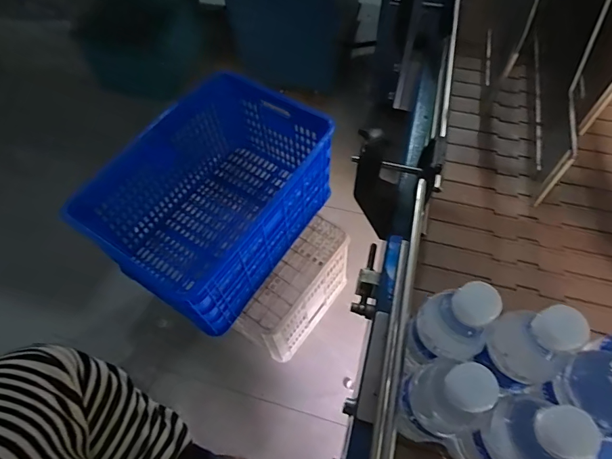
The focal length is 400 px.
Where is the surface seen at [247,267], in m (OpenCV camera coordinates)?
(-0.146, 0.096, 0.988)

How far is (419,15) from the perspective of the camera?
2.279ft

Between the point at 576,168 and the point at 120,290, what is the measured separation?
4.694 ft

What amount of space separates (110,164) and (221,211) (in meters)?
0.36

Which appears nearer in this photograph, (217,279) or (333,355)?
(217,279)

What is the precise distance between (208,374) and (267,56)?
1.38 meters

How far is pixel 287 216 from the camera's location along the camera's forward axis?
105.2 cm

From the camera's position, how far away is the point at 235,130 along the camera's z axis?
4.470ft

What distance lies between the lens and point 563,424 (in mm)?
268

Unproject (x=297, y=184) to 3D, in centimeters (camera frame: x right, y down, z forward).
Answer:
(-2.1, -11.2, 98.1)

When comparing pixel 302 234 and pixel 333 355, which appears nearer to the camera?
pixel 302 234

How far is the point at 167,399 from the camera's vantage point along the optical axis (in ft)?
4.42

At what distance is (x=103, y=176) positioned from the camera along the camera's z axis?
99.6 centimetres

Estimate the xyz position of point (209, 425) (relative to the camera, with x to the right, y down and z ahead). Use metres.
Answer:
(-0.328, 0.665, 1.342)

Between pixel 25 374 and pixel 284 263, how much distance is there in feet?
2.93

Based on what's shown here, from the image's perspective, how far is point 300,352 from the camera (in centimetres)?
137.6

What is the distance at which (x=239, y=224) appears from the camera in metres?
1.24

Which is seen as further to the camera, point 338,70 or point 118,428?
point 338,70

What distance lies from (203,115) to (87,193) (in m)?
0.41

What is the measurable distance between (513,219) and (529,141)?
0.16m

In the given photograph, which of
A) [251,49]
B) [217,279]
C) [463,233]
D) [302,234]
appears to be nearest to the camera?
[463,233]

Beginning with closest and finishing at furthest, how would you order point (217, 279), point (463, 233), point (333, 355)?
point (463, 233)
point (217, 279)
point (333, 355)

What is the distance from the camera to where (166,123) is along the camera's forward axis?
3.555 ft
